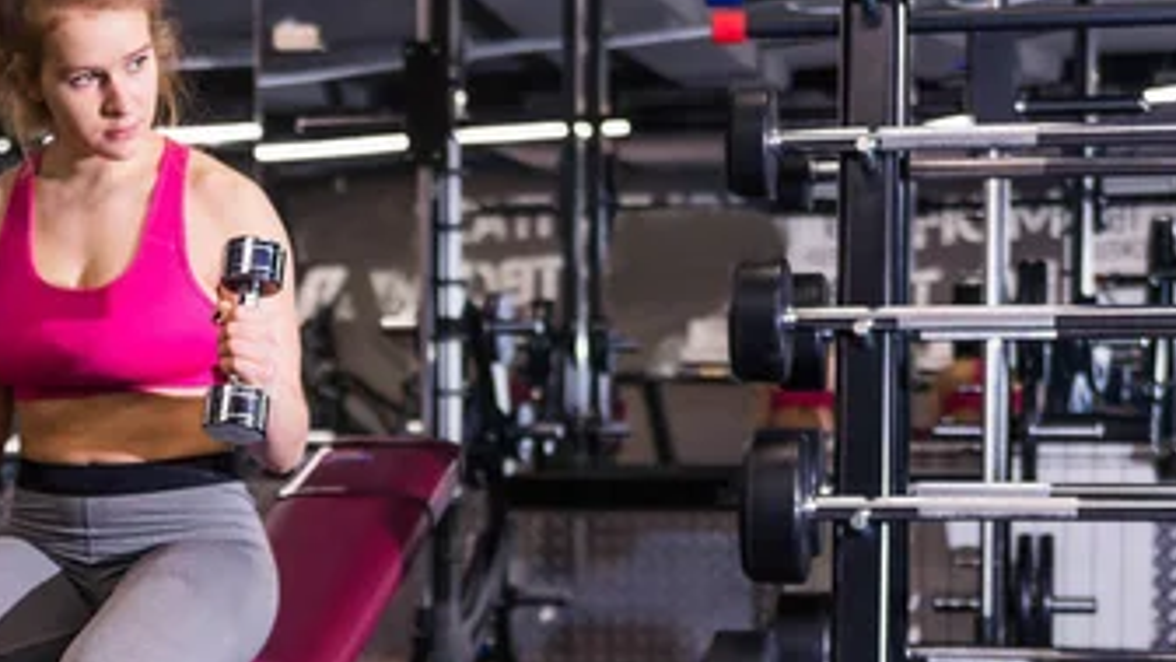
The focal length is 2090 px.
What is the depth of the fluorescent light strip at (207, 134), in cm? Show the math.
Endpoints: (164, 134), (261, 129)
True size ~ 33.0 cm
Apparent size = sqrt((261 - 164)**2 + (134 - 129)**2) = 97 px
Depth = focal length * true size / apparent size = 2090 * 33.0 / 97 = 711.0 cm
